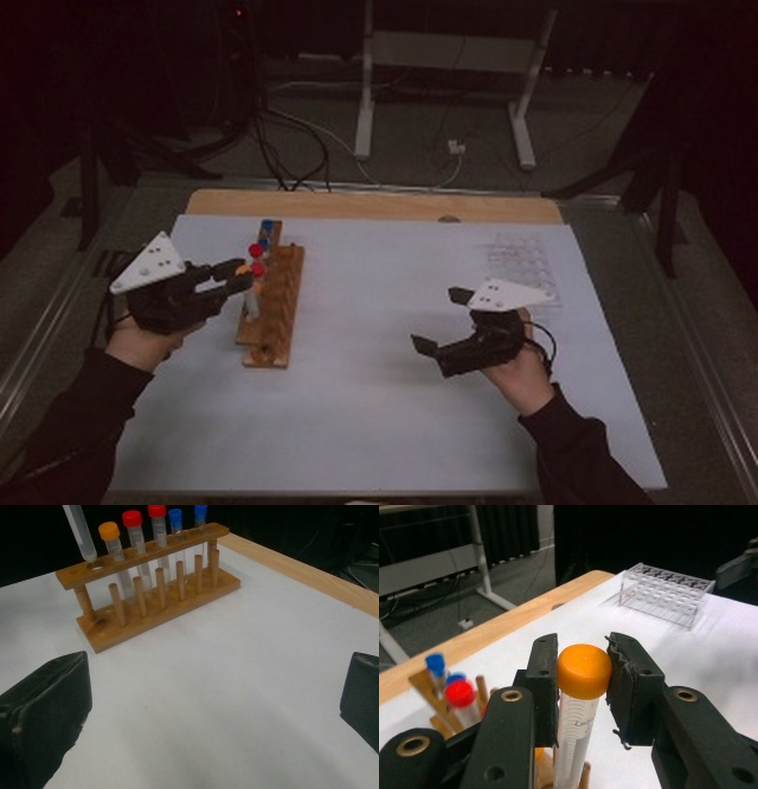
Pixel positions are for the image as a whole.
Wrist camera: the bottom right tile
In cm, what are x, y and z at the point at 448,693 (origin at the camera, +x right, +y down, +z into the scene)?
(-8.8, 3.4, 18.5)

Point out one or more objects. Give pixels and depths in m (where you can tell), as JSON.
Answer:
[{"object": "clear plastic tube rack", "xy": [666, 594]}, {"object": "orange-capped test tube", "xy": [583, 671], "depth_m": 0.091}]

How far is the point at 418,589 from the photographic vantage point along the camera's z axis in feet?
6.544

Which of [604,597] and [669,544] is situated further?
[669,544]

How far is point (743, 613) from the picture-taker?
0.539 metres

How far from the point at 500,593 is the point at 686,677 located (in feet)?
5.985

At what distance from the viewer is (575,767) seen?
154mm

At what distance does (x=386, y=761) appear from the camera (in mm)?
51

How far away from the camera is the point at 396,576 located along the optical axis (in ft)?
4.789

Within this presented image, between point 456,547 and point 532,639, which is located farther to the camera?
point 456,547

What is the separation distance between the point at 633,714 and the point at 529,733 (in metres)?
0.036

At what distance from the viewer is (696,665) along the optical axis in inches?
16.22

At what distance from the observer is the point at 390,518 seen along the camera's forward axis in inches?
62.91

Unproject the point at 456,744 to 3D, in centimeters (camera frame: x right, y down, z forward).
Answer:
(-2.9, 2.5, 6.5)

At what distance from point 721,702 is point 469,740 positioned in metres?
0.369

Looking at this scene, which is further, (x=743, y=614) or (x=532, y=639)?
(x=743, y=614)

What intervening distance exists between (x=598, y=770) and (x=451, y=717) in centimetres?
16.1

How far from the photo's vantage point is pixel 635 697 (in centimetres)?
7.8
